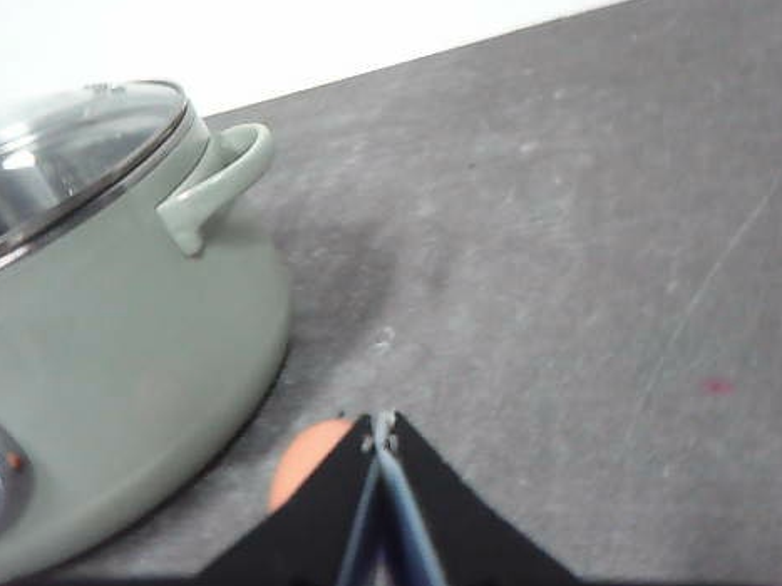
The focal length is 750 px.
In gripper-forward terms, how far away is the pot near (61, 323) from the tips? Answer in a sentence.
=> The forward distance from the fingertips along the gripper's pointing direction to the pot near (61, 323) is 0.136 m.
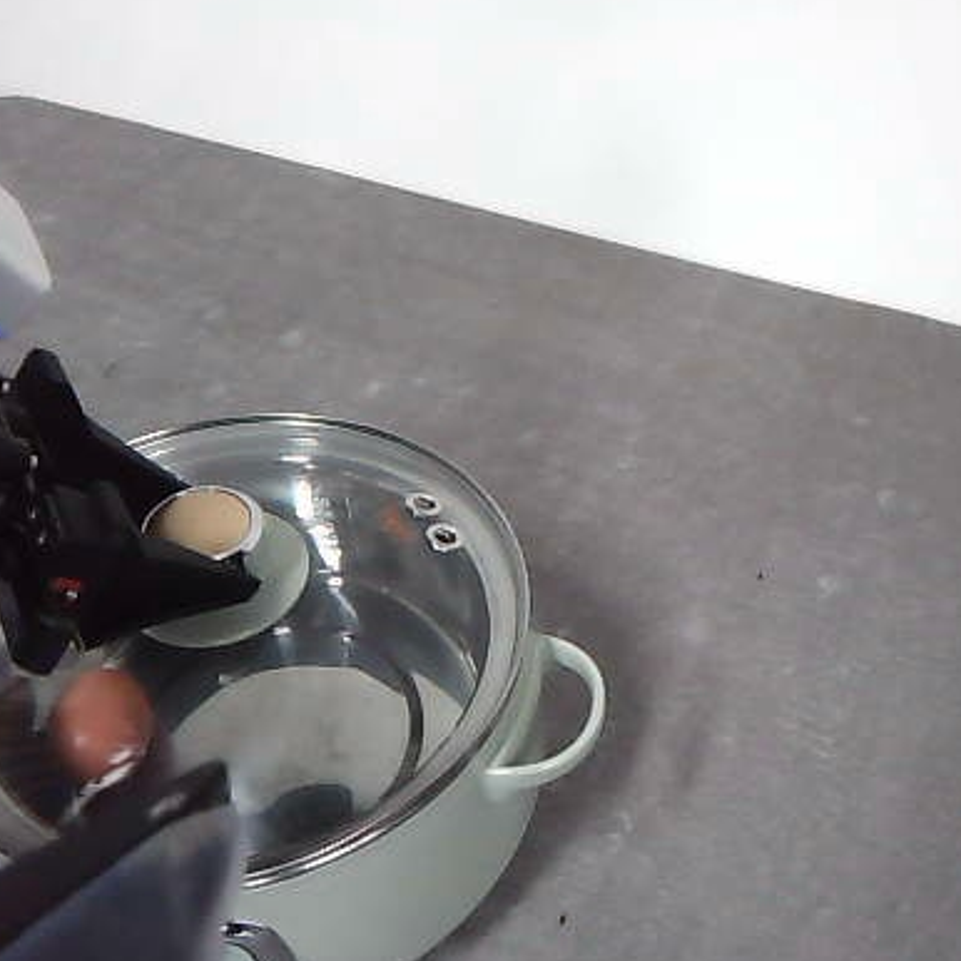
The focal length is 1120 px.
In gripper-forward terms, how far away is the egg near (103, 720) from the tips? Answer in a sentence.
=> The forward distance from the fingertips along the gripper's pointing direction to the egg near (103, 720) is 0.331 m.
